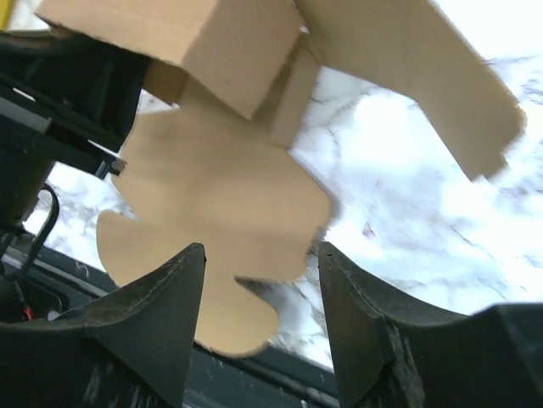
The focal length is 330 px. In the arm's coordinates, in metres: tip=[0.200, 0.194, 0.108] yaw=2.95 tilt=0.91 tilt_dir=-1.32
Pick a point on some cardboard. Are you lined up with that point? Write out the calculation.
Cardboard: pixel (204, 178)
Spot straight below the gripper: (331, 224)
Offset right in the picture ≈ -0.108 m
Offset up in the picture ≈ 0.032 m
Picture right, in the arm's axes = (cos(yaw), sin(yaw)) = (cos(2.95), sin(2.95)) = (-0.982, 0.190)
Picture up, in the arm's axes = (-sin(yaw), cos(yaw)) = (-0.190, -0.982)
Move = offset right × picture right + offset up × picture up = -0.108 × (-0.982, 0.190) + 0.032 × (-0.190, -0.982) = (0.100, -0.052) m
Goal = tip + move = (0.200, 0.194) + (0.100, -0.052) = (0.300, 0.142) m
Length of the move = √(0.100² + (-0.052)²) = 0.113 m
Lined up (within 0.02 m)? 0.113 ≥ 0.02, so no
